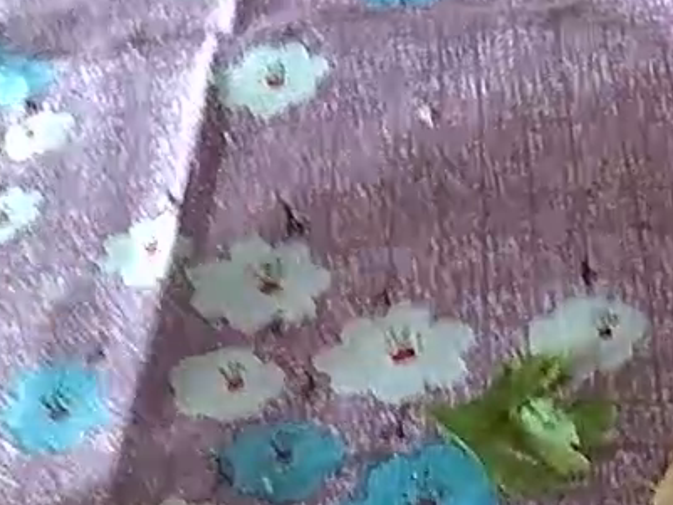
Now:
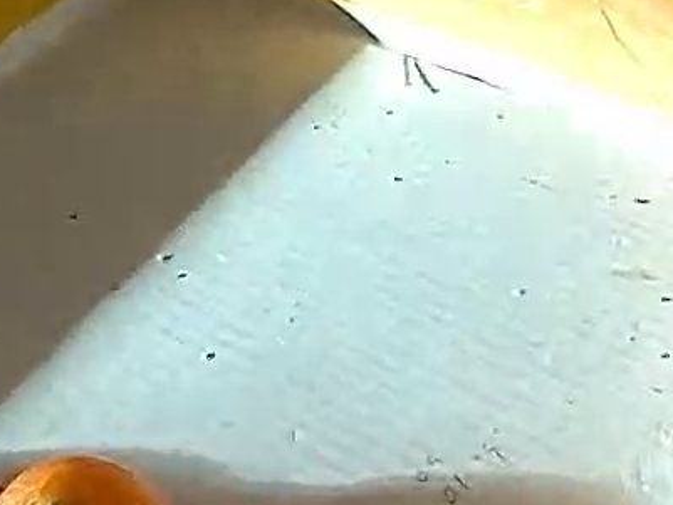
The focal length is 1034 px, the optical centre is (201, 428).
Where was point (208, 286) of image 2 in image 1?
out of view
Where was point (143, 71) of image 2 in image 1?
out of view
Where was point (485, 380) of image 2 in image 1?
out of view
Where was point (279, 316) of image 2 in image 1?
out of view
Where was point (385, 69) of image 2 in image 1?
out of view
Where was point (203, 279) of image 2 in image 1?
out of view
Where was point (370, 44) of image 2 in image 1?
out of view
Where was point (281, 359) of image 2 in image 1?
out of view
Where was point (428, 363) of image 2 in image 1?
out of view
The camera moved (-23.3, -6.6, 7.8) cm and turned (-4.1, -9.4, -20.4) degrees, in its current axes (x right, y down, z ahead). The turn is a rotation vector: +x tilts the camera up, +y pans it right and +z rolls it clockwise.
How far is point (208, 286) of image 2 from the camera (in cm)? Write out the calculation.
In image 1: out of view, so can't triangulate
Depth by eye ≈ 21.9 cm
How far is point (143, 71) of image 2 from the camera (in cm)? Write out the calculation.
In image 1: out of view, so can't triangulate
Depth by eye ≈ 27.0 cm
